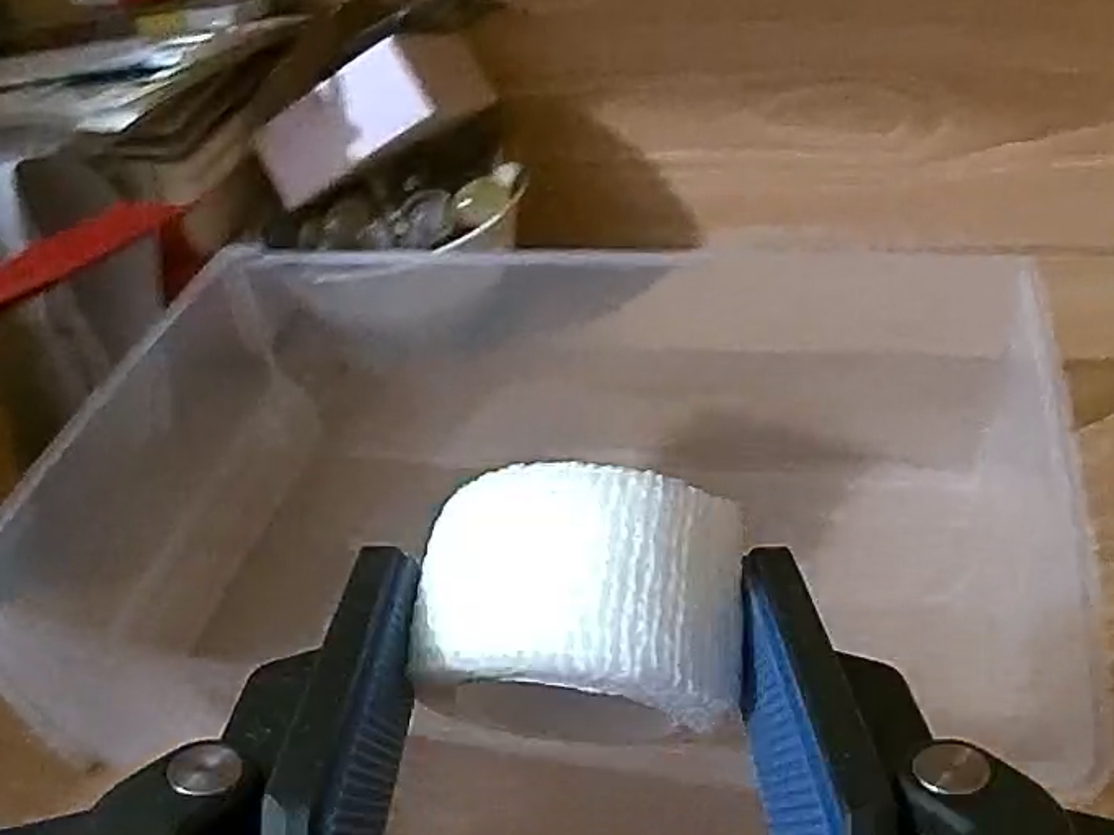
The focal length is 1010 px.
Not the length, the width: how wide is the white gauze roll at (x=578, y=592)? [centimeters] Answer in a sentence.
Measured across, the white gauze roll at (x=578, y=592) comes to 3.6 centimeters.
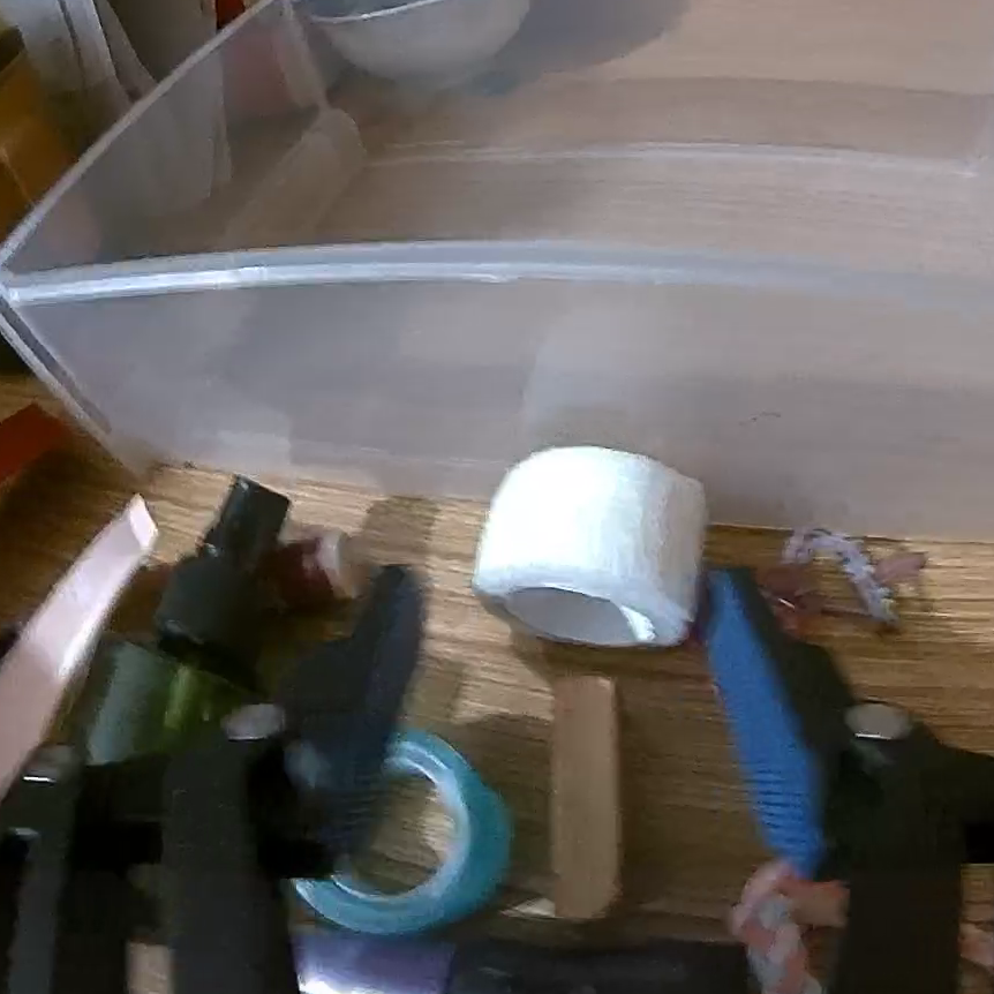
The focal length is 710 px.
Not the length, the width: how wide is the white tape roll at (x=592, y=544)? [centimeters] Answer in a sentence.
Measured across, the white tape roll at (x=592, y=544) comes to 3.7 centimeters.
